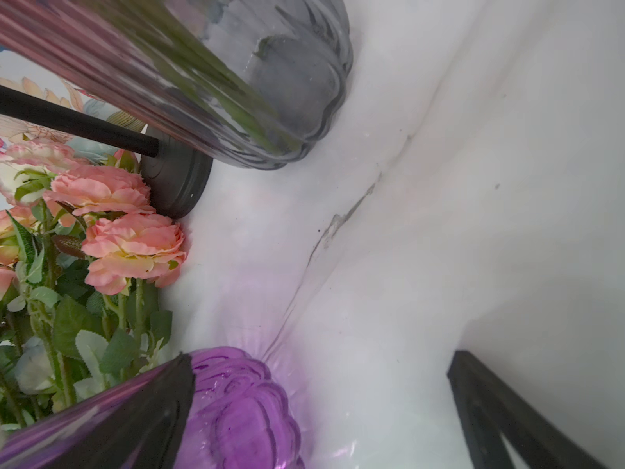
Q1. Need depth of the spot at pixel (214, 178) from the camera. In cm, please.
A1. Approx. 20.5 centimeters

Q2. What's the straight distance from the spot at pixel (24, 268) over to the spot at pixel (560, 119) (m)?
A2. Approx. 0.393 meters

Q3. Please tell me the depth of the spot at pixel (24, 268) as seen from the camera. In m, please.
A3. Approx. 0.253 meters

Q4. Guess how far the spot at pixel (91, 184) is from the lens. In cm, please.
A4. Approx. 19.4 centimeters

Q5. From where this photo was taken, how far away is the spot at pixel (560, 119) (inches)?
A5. Approx. 3.2 inches

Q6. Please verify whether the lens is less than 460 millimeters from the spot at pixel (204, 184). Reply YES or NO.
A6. YES

